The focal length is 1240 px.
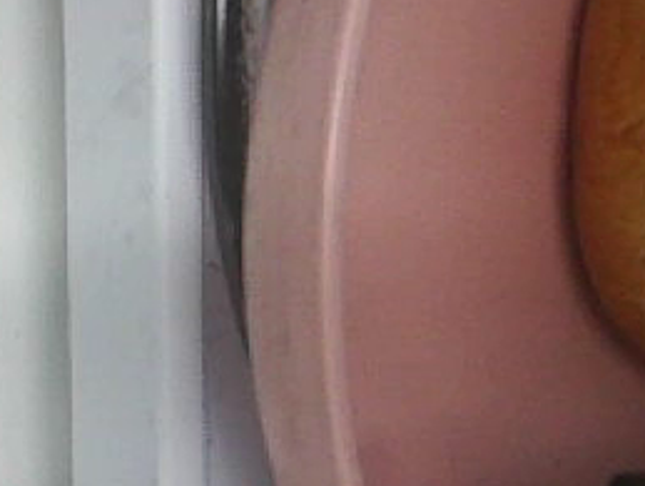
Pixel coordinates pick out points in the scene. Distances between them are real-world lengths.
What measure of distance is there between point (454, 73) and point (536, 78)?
0.02 m

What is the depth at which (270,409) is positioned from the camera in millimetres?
159

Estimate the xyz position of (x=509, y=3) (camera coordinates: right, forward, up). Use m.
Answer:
(0.029, 0.203, 0.038)

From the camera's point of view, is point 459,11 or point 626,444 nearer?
point 459,11

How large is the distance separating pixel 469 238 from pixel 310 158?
0.221 feet

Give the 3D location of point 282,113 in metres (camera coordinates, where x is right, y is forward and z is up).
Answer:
(-0.005, 0.151, 0.016)

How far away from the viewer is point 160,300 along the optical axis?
17.5 cm

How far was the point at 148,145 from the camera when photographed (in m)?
0.17

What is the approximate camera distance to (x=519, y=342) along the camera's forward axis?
21.4 centimetres

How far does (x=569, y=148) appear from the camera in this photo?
215mm

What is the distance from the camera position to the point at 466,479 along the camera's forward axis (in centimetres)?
20.9

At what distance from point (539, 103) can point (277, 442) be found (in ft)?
0.27

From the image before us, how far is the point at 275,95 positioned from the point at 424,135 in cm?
4.7

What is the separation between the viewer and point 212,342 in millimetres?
183

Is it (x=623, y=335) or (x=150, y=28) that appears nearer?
(x=150, y=28)

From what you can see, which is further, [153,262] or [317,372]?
[153,262]

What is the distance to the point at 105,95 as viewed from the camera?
0.18 meters

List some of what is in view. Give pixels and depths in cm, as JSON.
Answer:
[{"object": "pink plate", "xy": [461, 327], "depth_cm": 20.6}]
